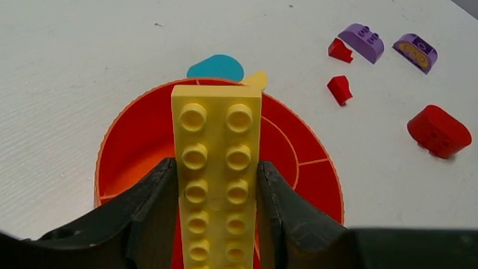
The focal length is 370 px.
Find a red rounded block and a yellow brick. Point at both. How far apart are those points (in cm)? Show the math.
Red rounded block: at (433, 127), depth ≈ 41.3 cm
Yellow brick: at (216, 118), depth ≈ 13.4 cm
Gap in the image plane ≈ 23.7 cm
Depth gap = 41.3 − 13.4 = 27.9 cm
Distance = √(gap in the image plane² + depth gap²) = √(23.7² + 27.9²) = 36.6 cm
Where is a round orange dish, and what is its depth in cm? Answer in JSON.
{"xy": [139, 137], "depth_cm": 25.5}
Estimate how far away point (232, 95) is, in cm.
13.1
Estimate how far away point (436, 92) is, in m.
0.508
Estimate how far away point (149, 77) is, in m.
0.359
